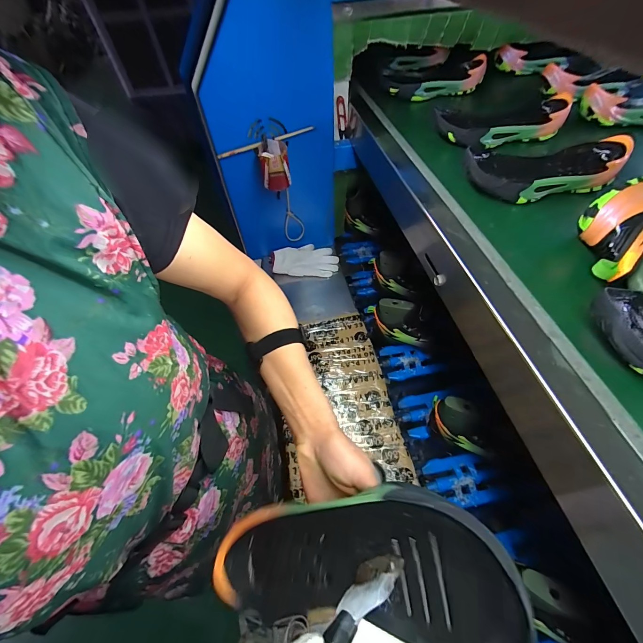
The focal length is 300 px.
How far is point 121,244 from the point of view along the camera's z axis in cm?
20.0

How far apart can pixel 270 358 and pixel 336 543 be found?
19.5cm

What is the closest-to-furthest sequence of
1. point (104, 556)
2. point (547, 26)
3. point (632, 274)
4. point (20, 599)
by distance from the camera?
point (20, 599) → point (104, 556) → point (632, 274) → point (547, 26)

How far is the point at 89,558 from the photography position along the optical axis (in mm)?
206

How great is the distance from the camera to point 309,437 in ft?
1.038

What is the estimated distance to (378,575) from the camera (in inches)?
9.10

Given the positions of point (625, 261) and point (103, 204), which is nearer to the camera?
point (103, 204)

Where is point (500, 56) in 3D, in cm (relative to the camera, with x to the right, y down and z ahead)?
(42.5, -62.7, 71.3)

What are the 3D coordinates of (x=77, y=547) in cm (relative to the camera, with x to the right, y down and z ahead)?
(-15.5, 14.3, 19.1)

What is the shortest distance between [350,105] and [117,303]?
0.708 m

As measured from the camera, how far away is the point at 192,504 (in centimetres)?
34.9

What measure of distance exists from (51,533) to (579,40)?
1093 mm

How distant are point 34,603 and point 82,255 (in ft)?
0.678

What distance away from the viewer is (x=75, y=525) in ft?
0.599

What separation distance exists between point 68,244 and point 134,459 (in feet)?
0.477

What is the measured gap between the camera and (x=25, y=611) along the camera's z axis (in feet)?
0.572

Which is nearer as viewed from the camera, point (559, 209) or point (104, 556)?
point (104, 556)

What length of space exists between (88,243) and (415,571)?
1.064 ft

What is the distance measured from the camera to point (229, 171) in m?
0.754

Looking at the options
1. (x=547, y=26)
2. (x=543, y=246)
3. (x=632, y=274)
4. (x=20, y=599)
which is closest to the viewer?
(x=20, y=599)

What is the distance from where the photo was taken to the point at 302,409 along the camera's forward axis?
1.091 ft

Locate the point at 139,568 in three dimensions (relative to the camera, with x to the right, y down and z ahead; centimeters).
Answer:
(-19.8, 26.8, 32.7)
